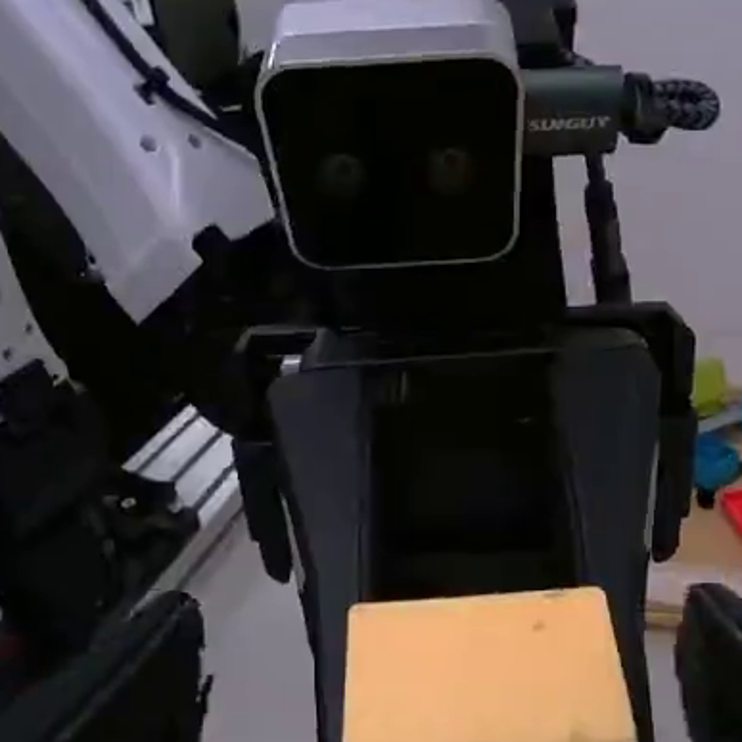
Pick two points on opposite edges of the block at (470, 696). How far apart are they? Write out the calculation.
Real size ≈ 3.1 cm
Edges: (346, 696), (627, 696)
Apparent size = 627 − 346 = 281 px
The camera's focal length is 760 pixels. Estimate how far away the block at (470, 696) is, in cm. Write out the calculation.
Distance from the camera = focal length × real size / apparent size = 760 × 3.1 / 281 = 8.4 cm
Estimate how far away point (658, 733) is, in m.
0.39
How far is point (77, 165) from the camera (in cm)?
25.6
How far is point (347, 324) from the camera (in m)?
0.16
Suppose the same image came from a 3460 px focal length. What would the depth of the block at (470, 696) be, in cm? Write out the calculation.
Distance from the camera = focal length × real size / apparent size = 3460 × 3.1 / 281 = 38.2 cm
